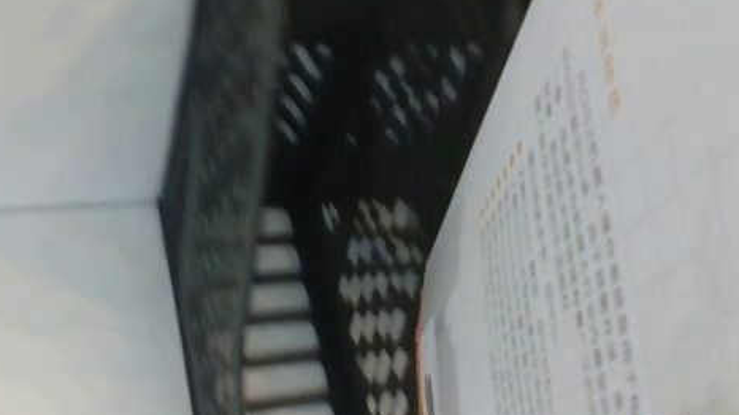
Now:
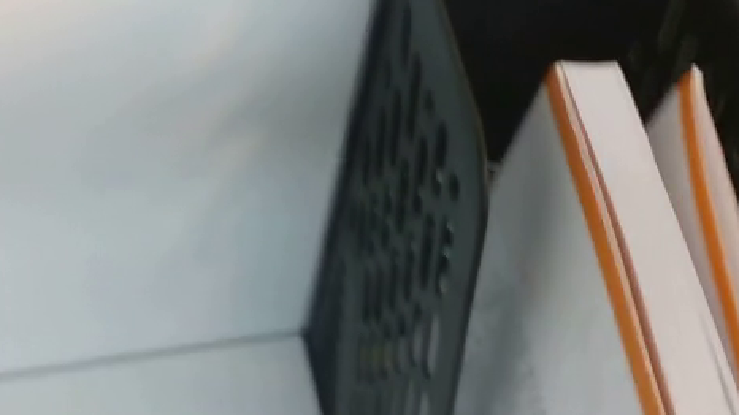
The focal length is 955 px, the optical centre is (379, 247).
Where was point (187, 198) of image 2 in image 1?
[53, 49]
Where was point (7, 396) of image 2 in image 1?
out of view
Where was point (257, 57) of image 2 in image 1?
out of view
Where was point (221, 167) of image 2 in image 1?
[85, 22]
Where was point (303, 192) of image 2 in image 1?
[159, 58]
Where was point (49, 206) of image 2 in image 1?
out of view
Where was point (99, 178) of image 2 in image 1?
out of view
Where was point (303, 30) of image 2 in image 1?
out of view
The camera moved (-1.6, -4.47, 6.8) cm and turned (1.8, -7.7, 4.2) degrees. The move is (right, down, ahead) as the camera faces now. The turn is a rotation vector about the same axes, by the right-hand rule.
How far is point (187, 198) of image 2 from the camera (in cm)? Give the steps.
Match in image 1: (53, 49)
Lens distortion: small
Corrected for the turn = (53, 49) rotated by (-1.8, 7.7, -4.2) degrees = (180, 105)
Disparity in y = 105 - 198 = -93 px
Pixels from centre = 105 - 247 = -142 px
Depth = (focal length × move down - pixels from centre × move ahead) / disparity = (955 × (-4.47) - (-142) × 6.8) / (-93) = (-4268.85 - (-965.6)) / (-93) = -3303.25 / (-93) = 35.5 cm
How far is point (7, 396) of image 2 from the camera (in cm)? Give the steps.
Match in image 1: out of view, so can't triangulate
Depth ≈ 46.5 cm
